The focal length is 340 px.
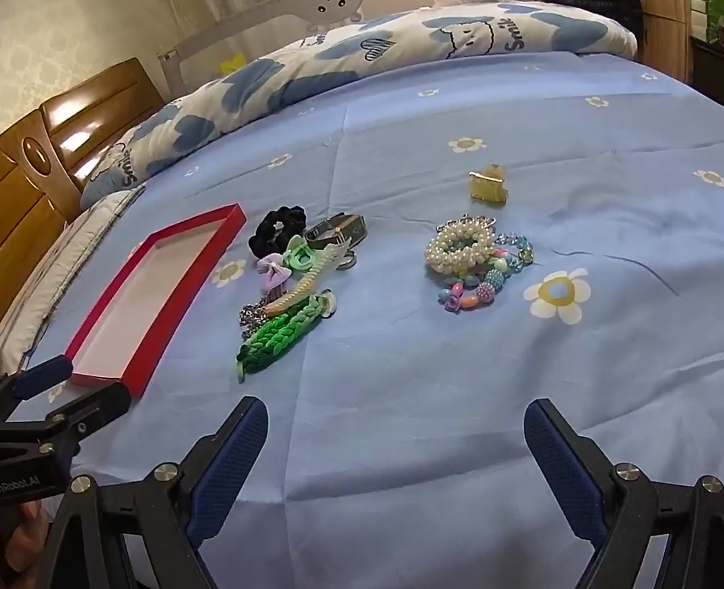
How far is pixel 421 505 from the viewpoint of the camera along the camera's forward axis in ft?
0.468

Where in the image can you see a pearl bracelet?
(461, 249)

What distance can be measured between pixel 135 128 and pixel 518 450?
1.454 metres

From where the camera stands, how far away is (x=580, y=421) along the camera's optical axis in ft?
0.466

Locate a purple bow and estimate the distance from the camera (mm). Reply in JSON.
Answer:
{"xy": [274, 269], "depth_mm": 290}

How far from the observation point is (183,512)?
0.198 feet

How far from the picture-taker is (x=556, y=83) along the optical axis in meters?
0.540

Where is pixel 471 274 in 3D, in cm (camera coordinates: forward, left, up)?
(23.9, -7.9, 1.4)

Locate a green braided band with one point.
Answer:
(274, 338)

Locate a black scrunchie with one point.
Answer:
(279, 229)

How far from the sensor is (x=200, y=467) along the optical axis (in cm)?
7.3

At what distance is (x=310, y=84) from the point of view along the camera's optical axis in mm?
831

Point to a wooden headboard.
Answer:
(12,173)

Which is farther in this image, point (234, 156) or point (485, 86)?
point (234, 156)

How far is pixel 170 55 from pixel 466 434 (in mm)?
2115

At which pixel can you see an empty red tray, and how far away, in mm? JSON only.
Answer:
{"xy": [106, 307], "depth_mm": 411}

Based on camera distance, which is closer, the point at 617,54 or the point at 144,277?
the point at 144,277

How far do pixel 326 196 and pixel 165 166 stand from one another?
0.824 meters

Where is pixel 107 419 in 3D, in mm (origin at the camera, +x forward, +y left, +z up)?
(129, 129, -60)

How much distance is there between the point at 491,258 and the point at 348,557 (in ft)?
0.707

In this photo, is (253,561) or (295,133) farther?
(295,133)

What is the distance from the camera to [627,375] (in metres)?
0.147

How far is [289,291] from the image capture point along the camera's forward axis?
0.288m
